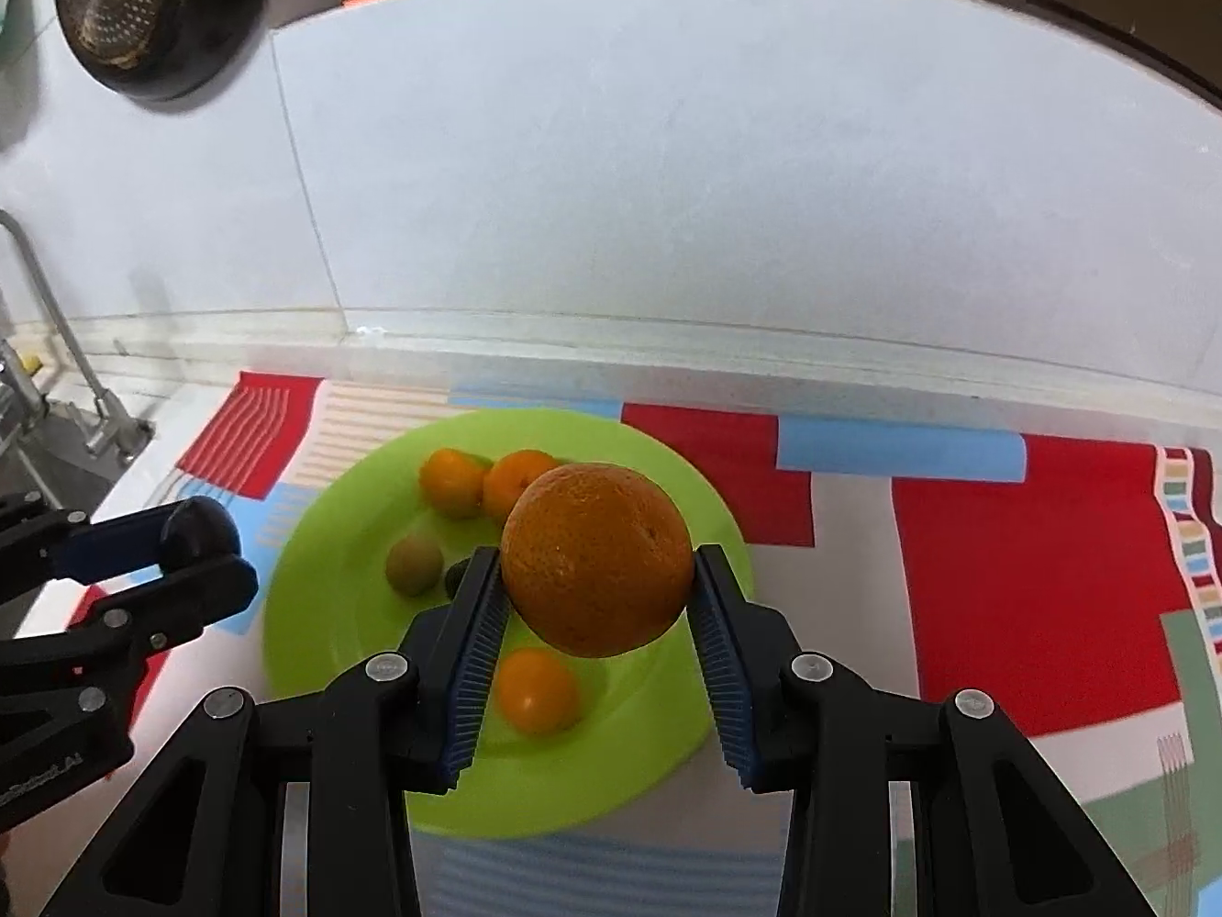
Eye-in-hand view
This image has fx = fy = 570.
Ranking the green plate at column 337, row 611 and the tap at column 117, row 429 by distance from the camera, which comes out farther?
The tap.
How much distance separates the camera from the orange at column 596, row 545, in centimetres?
9.9 centimetres.
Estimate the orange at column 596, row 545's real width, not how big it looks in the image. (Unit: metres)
0.037 metres.
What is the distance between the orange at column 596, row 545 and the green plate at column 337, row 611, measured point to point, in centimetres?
18.8 centimetres.
